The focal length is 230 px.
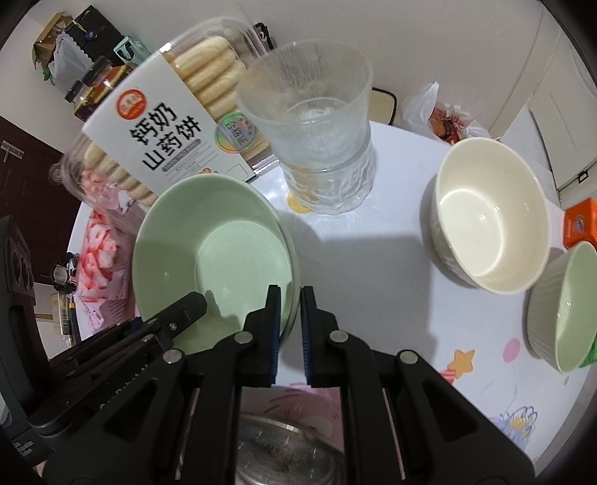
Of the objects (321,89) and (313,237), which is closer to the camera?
(321,89)

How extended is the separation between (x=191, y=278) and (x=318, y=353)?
0.426 feet

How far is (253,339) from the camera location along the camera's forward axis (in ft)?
0.250

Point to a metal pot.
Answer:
(284,448)

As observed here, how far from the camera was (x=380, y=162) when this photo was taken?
0.192 m

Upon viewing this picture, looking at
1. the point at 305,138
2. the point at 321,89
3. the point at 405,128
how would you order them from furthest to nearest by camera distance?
the point at 405,128 → the point at 321,89 → the point at 305,138

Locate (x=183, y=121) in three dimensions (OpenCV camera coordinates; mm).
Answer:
(-81, -86, 147)

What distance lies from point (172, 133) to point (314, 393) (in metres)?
0.242

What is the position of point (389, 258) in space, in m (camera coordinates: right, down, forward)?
(0.081, 0.019, 0.171)

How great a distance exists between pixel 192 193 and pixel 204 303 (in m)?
0.076

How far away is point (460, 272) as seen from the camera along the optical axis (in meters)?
0.120

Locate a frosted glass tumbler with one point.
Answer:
(317, 142)

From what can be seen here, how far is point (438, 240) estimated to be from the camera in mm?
133

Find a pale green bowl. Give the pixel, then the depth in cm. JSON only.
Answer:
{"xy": [224, 246], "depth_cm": 16.5}

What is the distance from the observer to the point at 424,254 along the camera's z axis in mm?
163

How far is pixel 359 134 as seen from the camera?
11.6 centimetres

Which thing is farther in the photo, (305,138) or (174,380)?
(305,138)

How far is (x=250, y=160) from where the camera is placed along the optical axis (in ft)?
0.677

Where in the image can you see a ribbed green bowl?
(563, 310)

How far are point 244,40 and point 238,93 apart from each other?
87 mm

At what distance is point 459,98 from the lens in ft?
1.729

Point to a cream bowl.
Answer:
(489, 216)

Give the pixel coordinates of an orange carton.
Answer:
[582,228]
